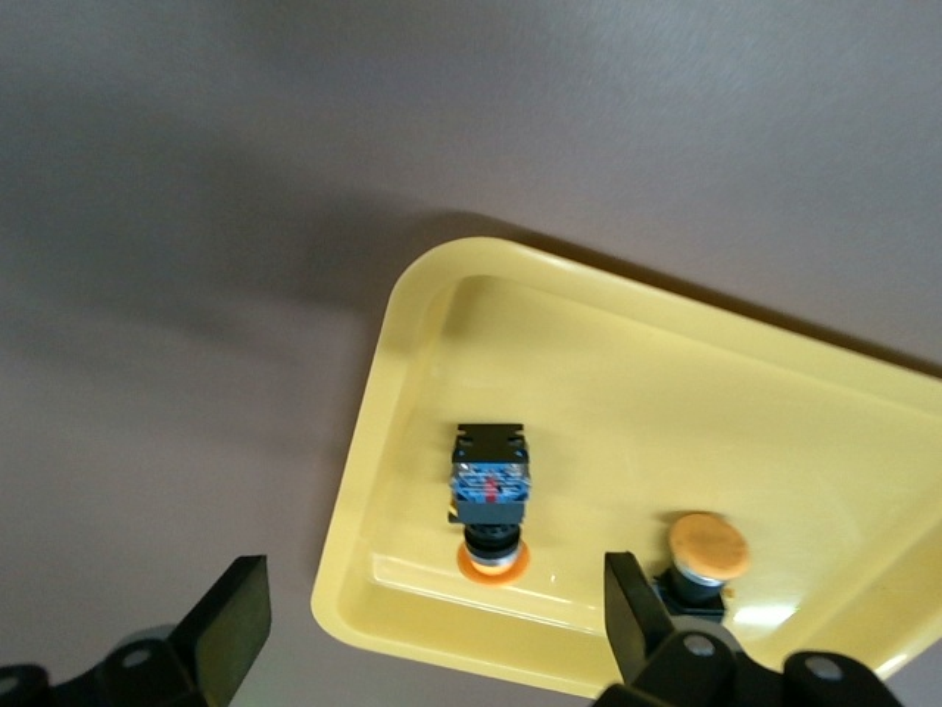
Query: Aligning with the yellow tray at 824,427. Lateral correction? Vertical correction?
Result: Right by 7.1 inches, up by 0.5 inches.
Query: tcp to the yellow tray at 824,427 along the approach axis, how far
Result: 4.2 inches.
